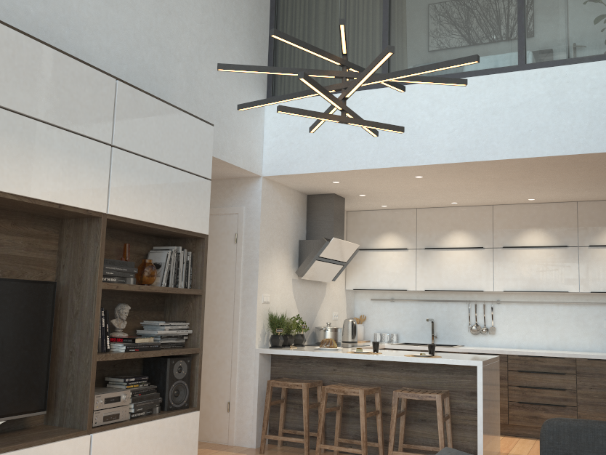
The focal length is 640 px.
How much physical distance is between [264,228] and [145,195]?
83.3 inches

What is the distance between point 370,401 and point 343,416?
0.28 m

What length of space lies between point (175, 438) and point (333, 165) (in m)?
2.64

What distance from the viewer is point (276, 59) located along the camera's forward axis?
6065 mm

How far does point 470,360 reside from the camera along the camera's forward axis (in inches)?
193

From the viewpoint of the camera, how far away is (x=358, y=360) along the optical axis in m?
5.51

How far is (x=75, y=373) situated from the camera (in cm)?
354

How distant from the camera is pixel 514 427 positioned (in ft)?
21.0

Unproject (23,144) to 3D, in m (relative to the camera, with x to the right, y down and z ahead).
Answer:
(-1.34, -0.40, 3.12)

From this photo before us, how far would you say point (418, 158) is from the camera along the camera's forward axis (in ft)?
17.3

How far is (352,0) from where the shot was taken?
228 inches

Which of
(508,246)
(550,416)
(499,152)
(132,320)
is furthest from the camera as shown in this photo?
(508,246)

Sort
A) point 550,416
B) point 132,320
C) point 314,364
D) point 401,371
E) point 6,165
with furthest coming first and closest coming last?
point 550,416
point 314,364
point 401,371
point 132,320
point 6,165

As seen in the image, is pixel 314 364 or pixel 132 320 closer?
pixel 132 320

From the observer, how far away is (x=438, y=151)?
5.21m

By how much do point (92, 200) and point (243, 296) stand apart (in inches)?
99.0

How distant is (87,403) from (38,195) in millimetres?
1146

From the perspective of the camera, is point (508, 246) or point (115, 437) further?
point (508, 246)

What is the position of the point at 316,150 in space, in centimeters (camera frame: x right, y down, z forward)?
(12, -69, 570)

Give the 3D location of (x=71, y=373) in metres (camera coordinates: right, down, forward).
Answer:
(-1.26, 0.80, 3.55)

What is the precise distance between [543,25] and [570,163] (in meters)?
1.11

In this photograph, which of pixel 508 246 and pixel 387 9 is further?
pixel 508 246

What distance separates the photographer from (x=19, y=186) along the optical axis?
3.09 meters
